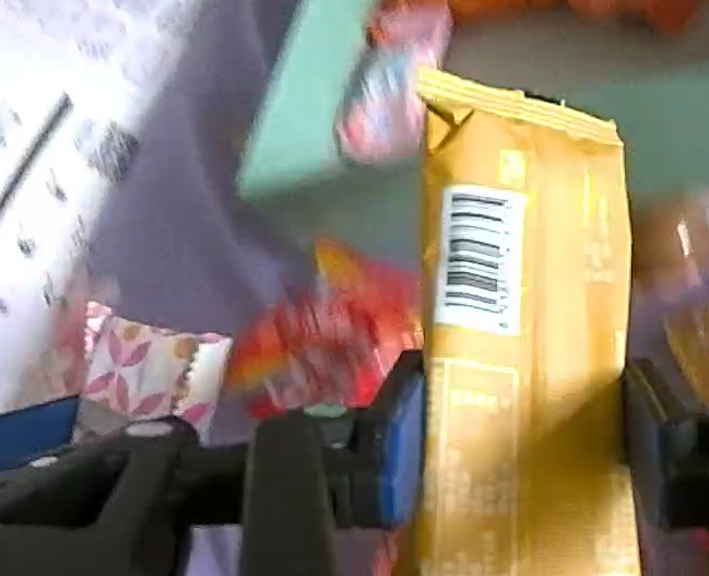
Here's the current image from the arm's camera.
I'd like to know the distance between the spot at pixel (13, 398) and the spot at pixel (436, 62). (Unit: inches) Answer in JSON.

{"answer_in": 15.7}

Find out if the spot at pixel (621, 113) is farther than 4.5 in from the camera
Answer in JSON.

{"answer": true}

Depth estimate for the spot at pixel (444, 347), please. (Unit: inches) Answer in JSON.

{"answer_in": 5.4}

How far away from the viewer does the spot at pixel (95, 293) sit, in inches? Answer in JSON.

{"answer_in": 19.2}

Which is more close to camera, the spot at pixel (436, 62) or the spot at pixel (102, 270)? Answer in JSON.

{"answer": "spot at pixel (436, 62)"}

